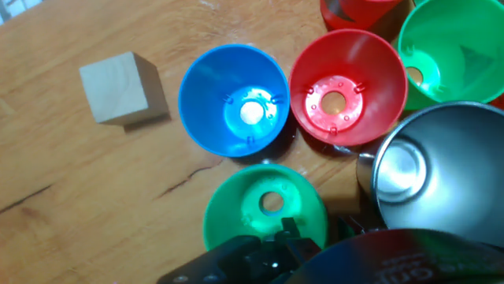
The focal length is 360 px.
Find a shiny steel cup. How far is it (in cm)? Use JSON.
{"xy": [431, 170], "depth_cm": 29.9}
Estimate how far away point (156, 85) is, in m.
0.321
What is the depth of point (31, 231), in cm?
33.7
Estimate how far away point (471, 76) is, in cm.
27.0
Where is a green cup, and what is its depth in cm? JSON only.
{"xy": [450, 42], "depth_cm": 28.9}
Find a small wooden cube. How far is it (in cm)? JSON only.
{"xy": [121, 82], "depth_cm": 28.3}
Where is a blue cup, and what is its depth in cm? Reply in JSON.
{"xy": [233, 95], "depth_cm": 32.9}
